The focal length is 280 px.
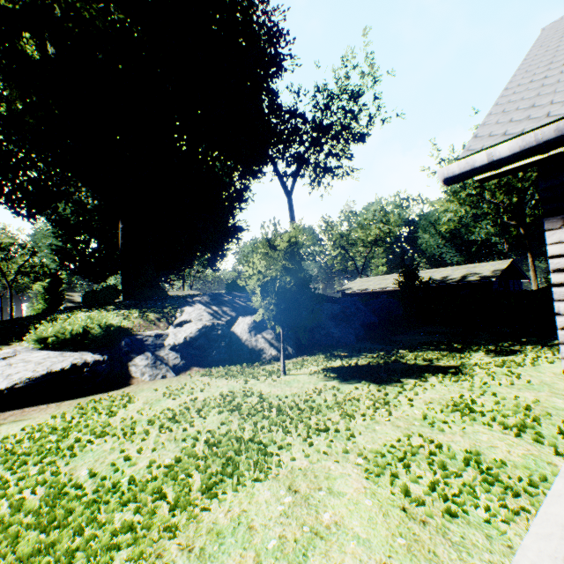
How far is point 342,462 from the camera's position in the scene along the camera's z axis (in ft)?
13.2

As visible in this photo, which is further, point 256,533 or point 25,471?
point 25,471

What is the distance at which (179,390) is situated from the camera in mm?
7949

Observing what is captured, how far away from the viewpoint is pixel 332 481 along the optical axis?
11.6ft

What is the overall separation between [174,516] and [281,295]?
5821mm

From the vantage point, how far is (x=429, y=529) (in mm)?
2703

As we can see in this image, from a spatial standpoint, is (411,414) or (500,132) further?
(411,414)

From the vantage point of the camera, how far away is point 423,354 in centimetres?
1105

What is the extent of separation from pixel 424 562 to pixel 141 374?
926 cm

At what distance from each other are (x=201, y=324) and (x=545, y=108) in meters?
11.0

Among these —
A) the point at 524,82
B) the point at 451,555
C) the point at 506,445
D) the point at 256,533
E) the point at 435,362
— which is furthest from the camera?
the point at 435,362

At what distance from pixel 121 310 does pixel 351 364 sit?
11.1m

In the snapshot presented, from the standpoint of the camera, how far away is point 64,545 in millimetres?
2795

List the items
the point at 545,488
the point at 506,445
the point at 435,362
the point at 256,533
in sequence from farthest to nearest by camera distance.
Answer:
the point at 435,362 > the point at 506,445 > the point at 545,488 > the point at 256,533

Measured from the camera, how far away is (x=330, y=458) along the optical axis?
13.5ft

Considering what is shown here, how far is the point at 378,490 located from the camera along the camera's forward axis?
337cm

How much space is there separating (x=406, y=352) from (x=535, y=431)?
24.9 ft

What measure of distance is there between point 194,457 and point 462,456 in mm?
3834

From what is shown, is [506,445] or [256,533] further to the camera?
[506,445]

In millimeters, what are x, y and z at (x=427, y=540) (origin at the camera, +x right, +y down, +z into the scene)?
(1336, 2370, 2584)

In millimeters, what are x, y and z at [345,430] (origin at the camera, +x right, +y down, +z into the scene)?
(1115, 2629, 4992)

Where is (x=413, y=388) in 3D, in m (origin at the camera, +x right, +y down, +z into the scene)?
(3.30, 2.66, 7.06)

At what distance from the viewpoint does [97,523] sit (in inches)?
121
